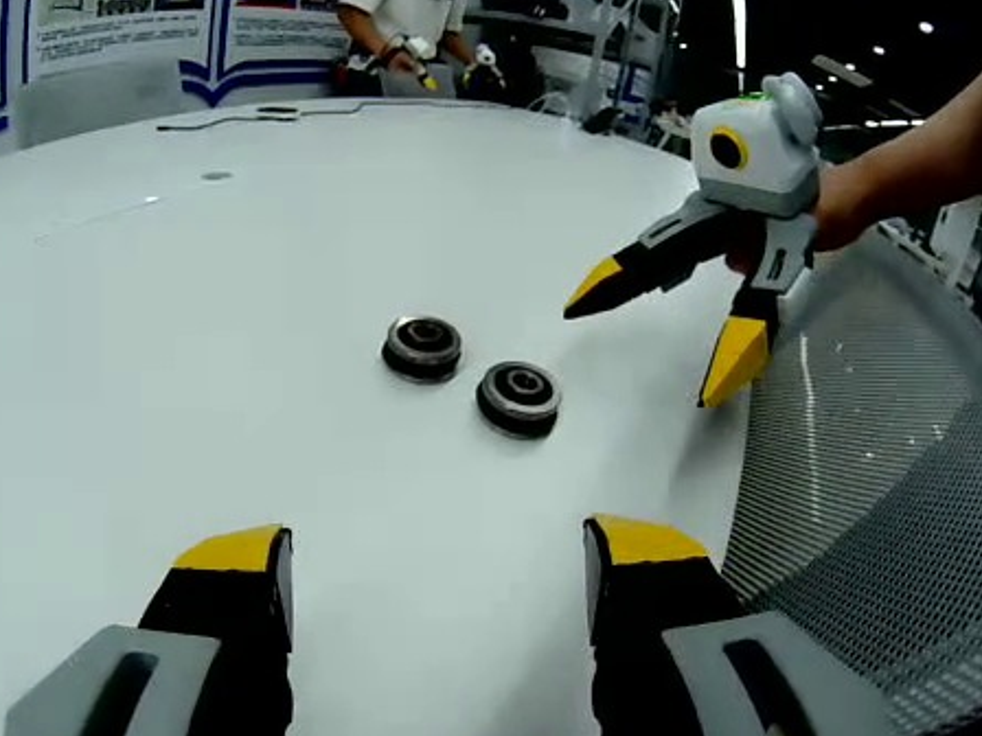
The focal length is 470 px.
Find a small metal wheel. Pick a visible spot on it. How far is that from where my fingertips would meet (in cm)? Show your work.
Where the fingertips would meet: pixel (446, 531), depth: about 11.6 cm
Small metal wheel: pixel (518, 395), depth: about 22.3 cm
Ahead = object depth - fingertip depth = 22.3 - 11.6 = 10.7 cm
Right of the fingertips: about 3.8 cm
Down from the fingertips: about -1.9 cm
Straight-line distance = sqrt(ahead^2 + right^2 + down^2) = sqrt(10.7^2 + 3.8^2 + (-1.9)^2) = 11.5 cm
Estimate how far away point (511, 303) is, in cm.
33.8
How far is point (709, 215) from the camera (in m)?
0.25
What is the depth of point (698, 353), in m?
0.31
